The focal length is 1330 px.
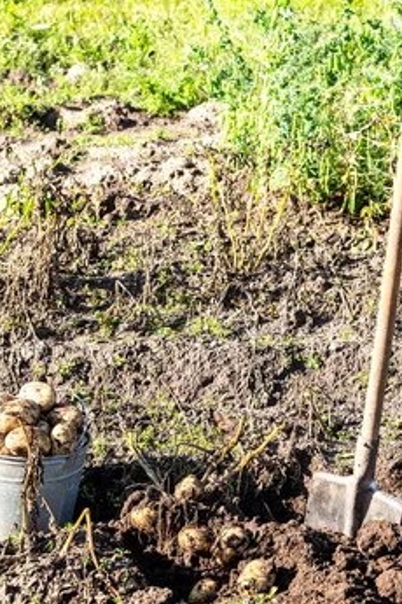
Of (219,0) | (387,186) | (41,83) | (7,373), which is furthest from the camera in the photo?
(219,0)

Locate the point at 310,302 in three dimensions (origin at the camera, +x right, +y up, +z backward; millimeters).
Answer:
(413, 0, -5032)

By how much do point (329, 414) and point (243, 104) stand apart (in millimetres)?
1969

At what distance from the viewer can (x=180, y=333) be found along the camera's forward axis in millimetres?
4839

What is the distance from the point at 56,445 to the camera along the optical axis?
3.68 meters

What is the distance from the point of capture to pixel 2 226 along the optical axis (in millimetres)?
5448

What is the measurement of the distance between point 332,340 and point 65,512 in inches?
55.1

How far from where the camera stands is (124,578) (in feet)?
11.6

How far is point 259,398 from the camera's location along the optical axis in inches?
179

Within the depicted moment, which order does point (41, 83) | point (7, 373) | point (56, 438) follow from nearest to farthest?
point (56, 438) < point (7, 373) < point (41, 83)

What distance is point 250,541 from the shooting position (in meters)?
3.81

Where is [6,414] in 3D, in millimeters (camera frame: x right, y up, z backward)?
(-533, -306, -3641)

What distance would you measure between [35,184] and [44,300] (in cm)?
71

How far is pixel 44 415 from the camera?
12.3ft

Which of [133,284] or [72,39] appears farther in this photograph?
[72,39]

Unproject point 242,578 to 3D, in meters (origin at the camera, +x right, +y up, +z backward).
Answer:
(0.11, -0.75, -3.63)

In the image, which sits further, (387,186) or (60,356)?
(387,186)

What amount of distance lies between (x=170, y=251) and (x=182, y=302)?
1.24ft

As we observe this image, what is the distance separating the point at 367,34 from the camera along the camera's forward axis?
572cm

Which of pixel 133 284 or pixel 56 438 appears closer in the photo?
pixel 56 438

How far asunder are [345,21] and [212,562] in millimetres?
2832

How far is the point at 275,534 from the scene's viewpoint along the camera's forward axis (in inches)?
151

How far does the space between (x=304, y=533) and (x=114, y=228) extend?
2079 mm
